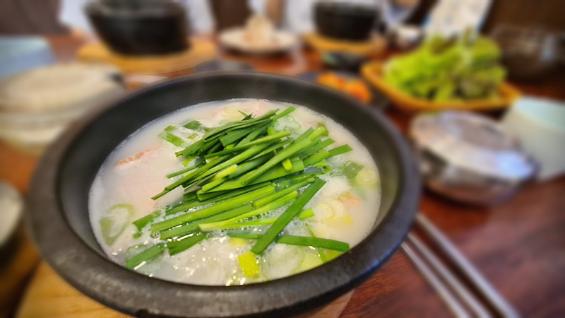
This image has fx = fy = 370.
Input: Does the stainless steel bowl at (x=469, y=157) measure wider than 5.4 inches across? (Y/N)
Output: N
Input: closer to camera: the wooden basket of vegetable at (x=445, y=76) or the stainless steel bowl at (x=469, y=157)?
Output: That would be the stainless steel bowl.
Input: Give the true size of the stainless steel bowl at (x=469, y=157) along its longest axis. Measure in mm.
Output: Roughly 124 millimetres.
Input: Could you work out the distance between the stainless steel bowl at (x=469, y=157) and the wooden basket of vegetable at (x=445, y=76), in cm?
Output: They're about 16.1 centimetres apart.
